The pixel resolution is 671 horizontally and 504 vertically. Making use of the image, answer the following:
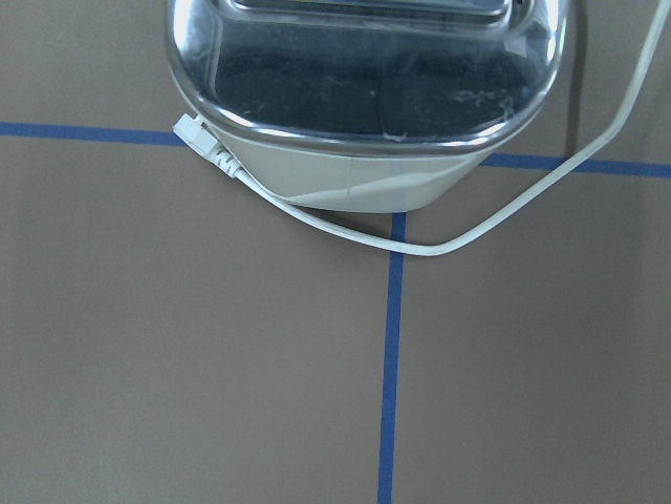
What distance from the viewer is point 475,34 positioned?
181mm

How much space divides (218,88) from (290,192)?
12.3 cm

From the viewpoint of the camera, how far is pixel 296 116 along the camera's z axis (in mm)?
181

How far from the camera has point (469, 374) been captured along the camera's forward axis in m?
0.36

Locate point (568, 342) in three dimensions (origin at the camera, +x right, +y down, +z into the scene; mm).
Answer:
(172, 65, 358)

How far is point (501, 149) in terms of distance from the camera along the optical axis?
0.37m

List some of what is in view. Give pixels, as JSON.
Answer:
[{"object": "loose white cord", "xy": [362, 238]}]

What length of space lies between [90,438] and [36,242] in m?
0.15

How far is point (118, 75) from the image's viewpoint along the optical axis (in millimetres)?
376

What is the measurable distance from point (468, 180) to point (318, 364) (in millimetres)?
178

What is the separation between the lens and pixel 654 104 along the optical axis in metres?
0.37

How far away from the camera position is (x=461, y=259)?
363 mm

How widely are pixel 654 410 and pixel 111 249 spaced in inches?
16.52

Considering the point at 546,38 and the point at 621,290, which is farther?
the point at 621,290

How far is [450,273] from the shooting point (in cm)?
36.2

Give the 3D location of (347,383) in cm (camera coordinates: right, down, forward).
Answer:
(0.9, 9.6, 35.9)

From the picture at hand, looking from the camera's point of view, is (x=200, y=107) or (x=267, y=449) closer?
(x=200, y=107)
